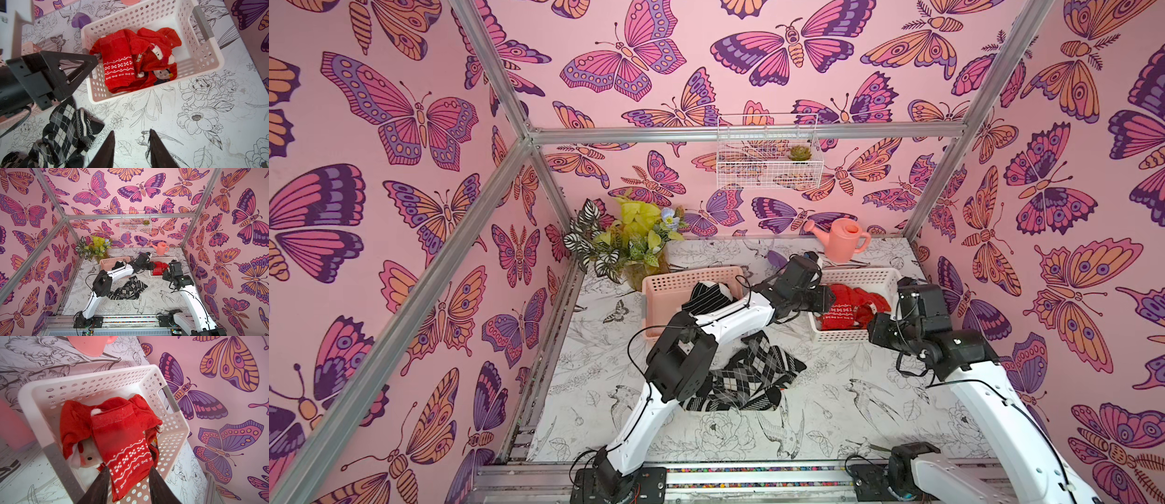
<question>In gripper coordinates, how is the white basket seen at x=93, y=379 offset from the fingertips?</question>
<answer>Roughly 5.9 centimeters to the left, 7.2 centimeters up and 10.0 centimeters forward.</answer>
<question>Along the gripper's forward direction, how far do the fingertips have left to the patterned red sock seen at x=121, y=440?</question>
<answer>I'd say 5.1 centimeters.</answer>
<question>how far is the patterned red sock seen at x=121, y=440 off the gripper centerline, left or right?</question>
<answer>Something like 1.4 centimeters to the left.</answer>
